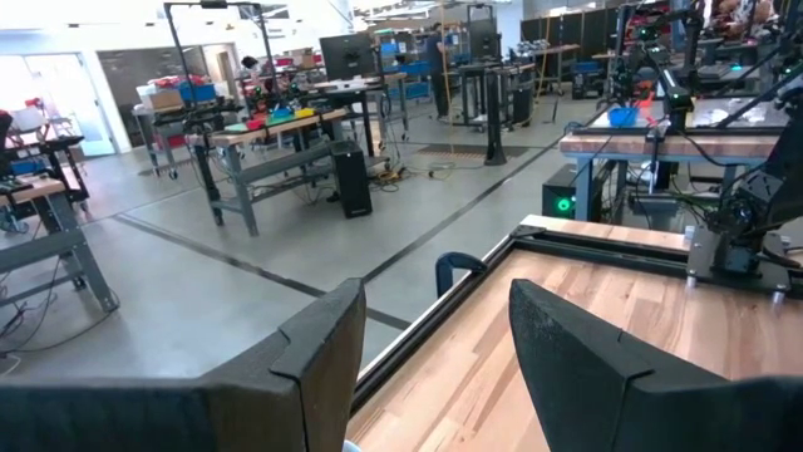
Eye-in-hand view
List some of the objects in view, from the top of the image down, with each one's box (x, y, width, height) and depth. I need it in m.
1. black computer monitor: [469, 19, 32, 41], 5.623 m
2. black computer monitor: [320, 33, 58, 47], 4.400 m
3. blue plastic bin: [572, 62, 29, 12], 5.953 m
4. blue plastic bin: [407, 82, 22, 17], 6.224 m
5. cardboard box: [141, 90, 42, 20], 4.785 m
6. blue plastic bin: [607, 107, 32, 20], 1.890 m
7. black computer tower: [331, 141, 42, 77], 3.496 m
8. blue plastic bin: [11, 158, 35, 18], 3.808 m
9. black computer tower: [542, 163, 60, 59], 2.227 m

